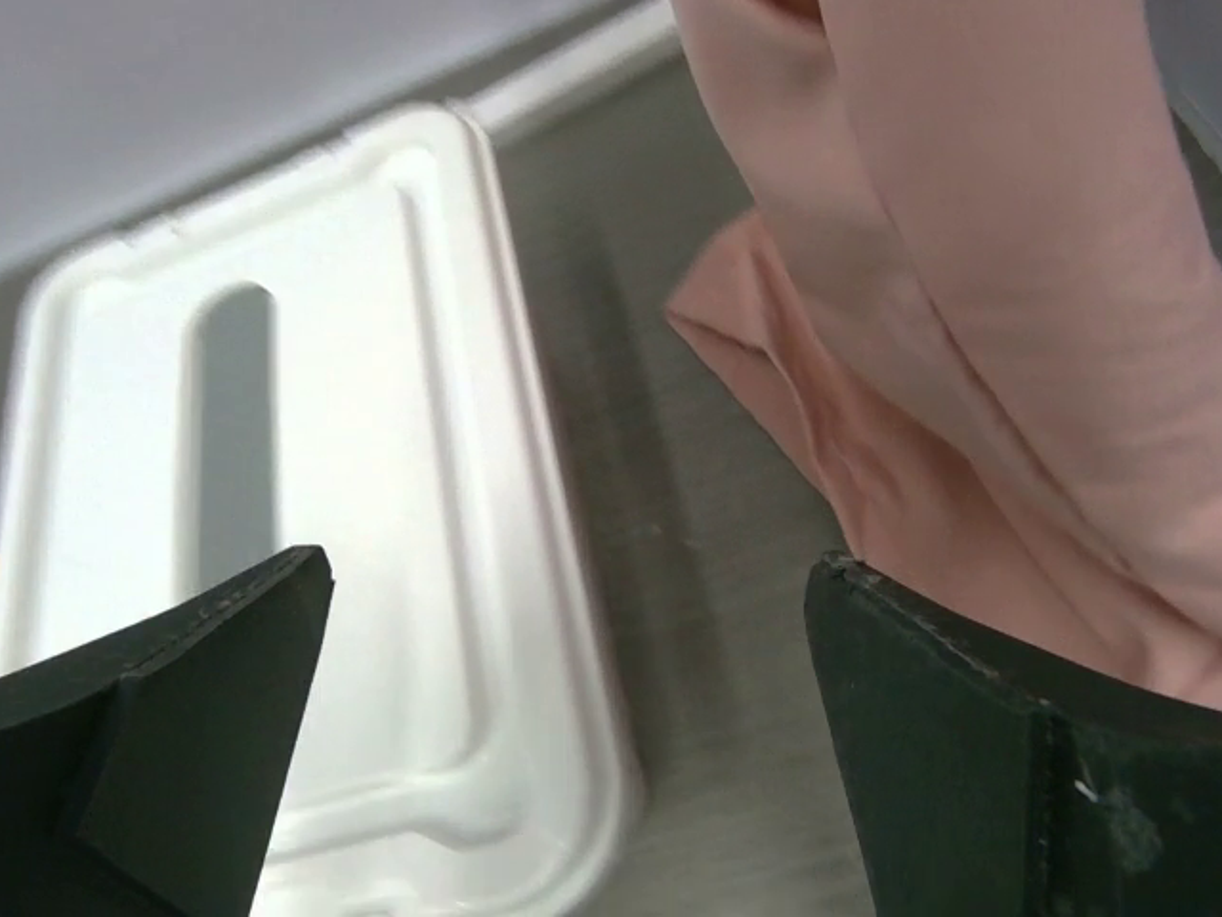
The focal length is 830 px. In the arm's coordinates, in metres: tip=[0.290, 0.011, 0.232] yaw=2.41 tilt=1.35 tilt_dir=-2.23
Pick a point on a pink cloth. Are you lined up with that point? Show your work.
Pink cloth: pixel (999, 161)
Where the gripper would land, going straight down: (734, 741)
Gap right in the picture ~ 0.090 m
Gap up in the picture ~ 0.074 m
Picture right, in the arm's axes = (cos(yaw), sin(yaw)) = (cos(2.41), sin(2.41)) = (-0.744, 0.668)
Picture up, in the arm's axes = (-sin(yaw), cos(yaw)) = (-0.668, -0.744)
Move = gap right * picture right + gap up * picture up = 0.090 * (-0.744, 0.668) + 0.074 * (-0.668, -0.744) = (-0.116, 0.005) m
Target = tip + move = (0.290, 0.011) + (-0.116, 0.005) = (0.174, 0.016) m
Distance to move = sqrt((-0.116)**2 + 0.005**2) = 0.116 m
Lined up (within 0.02 m)? 0.116 >= 0.02, so no
